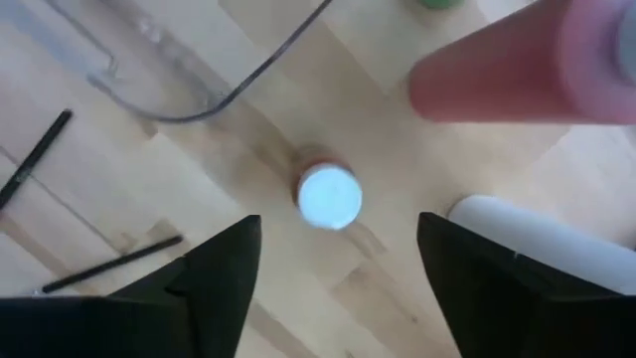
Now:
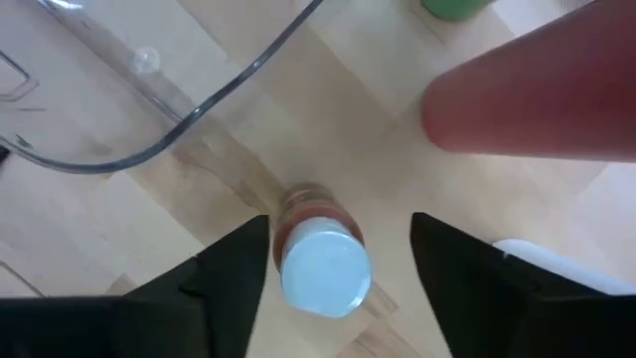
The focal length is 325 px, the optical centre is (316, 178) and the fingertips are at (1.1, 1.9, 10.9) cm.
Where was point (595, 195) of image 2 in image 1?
[553, 159]
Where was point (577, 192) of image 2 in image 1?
[538, 156]
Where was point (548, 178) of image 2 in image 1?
[514, 144]
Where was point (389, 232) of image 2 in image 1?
[381, 186]
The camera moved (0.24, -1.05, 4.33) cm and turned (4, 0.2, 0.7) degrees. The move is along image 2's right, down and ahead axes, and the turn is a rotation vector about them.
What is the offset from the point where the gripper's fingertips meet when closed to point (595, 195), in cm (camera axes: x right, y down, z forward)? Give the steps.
Match in image 1: (553, 159)
Lens distortion: small
Without the rotation = (553, 159) rotated by (-4, -0.2, -0.7) degrees = (551, 179)
Disparity in x = 551 - 595 = -44 px
Pixels from centre = 551 - 316 = 235 px
Depth = (focal length * move right - pixels from centre * move ahead) / disparity = (325 * 0.24 - 235 * 4.33) / (-44) = (78 - 1017.55) / (-44) = -939.55 / (-44) = 21.4 cm
Right of the camera ≈ 18.7 cm
Down from the camera ≈ 1.1 cm
Offset = (right, down, depth) - fingertips = (18.7, 1.1, 21.4) - (1.1, 1.9, 10.9) = (17.6, -0.8, 10.5) cm
Between the fingers? no
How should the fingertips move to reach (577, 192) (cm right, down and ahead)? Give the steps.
Match in image 1: (538, 156)
Lens distortion: small
Without the rotation = (538, 156) rotated by (-4, -0.2, -0.7) degrees = (536, 176)
Disparity in x = 536 - 577 = -41 px
Pixels from centre = 536 - 316 = 220 px
Depth = (focal length * move right - pixels from centre * move ahead) / disparity = (325 * 0.24 - 220 * 4.33) / (-41) = (78 - 952.6) / (-41) = -874.6 / (-41) = 21.3 cm
Right of the camera ≈ 17.4 cm
Down from the camera ≈ 0.9 cm
Offset = (right, down, depth) - fingertips = (17.4, 0.9, 21.3) - (1.1, 1.9, 10.9) = (16.3, -1.0, 10.4) cm
Between the fingers? no
